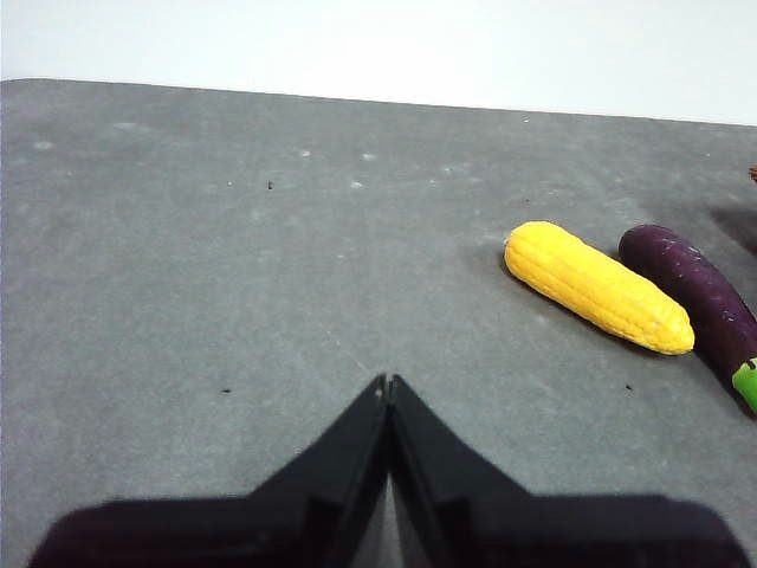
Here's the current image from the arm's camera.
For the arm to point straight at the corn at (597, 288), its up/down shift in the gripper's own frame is 0.046 metres down.
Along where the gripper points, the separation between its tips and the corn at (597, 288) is 0.195 metres.
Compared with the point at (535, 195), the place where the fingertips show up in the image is lower.
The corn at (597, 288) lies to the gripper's right.
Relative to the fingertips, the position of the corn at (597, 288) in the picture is higher.
